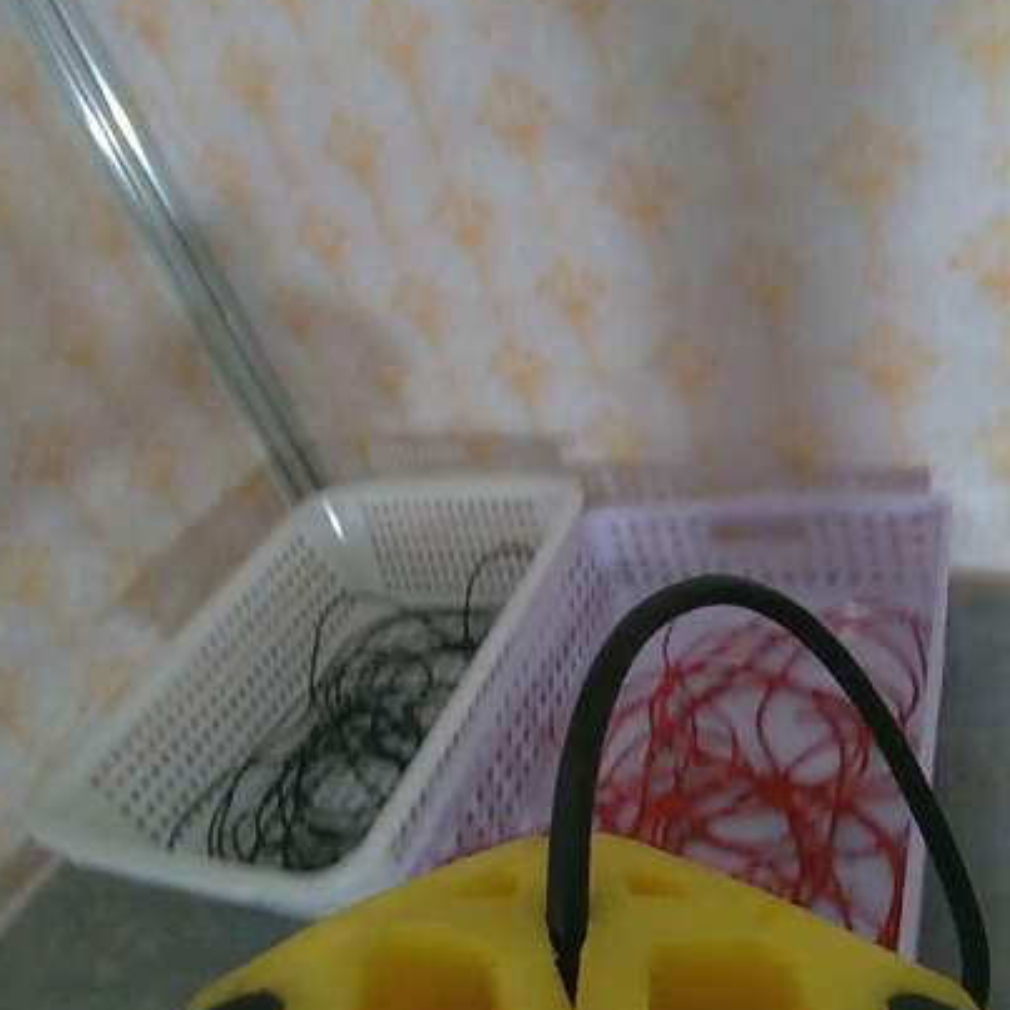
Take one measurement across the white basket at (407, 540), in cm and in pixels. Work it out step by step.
Physical size ≈ 35.2 cm
Edges: (184, 888), (517, 476)
Apparent size = sqrt((517 - 184)^2 + (888 - 476)^2) = 530 px
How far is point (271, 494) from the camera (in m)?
0.946
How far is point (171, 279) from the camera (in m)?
0.834
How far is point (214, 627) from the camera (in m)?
0.711
